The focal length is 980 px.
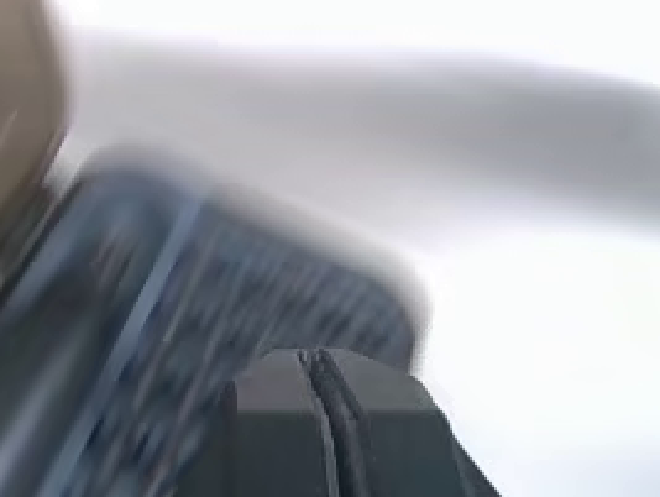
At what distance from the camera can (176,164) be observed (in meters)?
0.24

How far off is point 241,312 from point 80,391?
0.04 metres

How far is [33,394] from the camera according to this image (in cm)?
17.2

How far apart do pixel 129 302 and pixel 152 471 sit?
39 millimetres

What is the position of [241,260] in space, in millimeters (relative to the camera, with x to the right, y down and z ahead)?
(-19, 3, 210)

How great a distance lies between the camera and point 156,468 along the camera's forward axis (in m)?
0.17

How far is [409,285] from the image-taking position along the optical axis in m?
0.24

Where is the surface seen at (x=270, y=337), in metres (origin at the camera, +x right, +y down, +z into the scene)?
(-0.012, 0.018, 0.197)

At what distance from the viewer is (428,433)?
0.242 ft

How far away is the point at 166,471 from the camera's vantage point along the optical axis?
169 mm

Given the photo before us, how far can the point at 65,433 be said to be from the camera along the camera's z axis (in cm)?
16.9

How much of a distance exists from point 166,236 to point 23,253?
0.03m

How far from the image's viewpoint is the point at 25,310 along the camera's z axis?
0.18 m

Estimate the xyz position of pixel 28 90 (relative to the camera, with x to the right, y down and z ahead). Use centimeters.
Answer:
(-7.1, -3.7, 22.6)

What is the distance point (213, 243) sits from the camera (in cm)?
21.2
